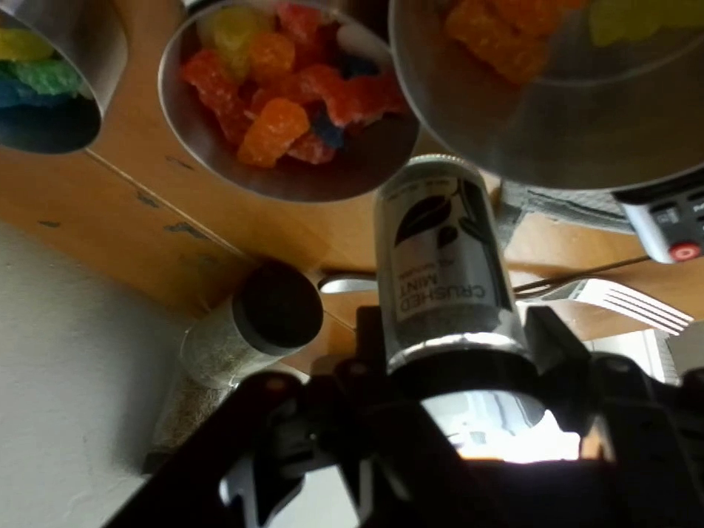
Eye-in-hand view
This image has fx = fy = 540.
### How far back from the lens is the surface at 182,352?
308 mm

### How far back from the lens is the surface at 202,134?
166 mm

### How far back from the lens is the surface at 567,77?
155 mm

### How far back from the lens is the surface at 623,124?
142 mm

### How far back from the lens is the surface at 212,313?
282 mm

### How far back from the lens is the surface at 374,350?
135 mm

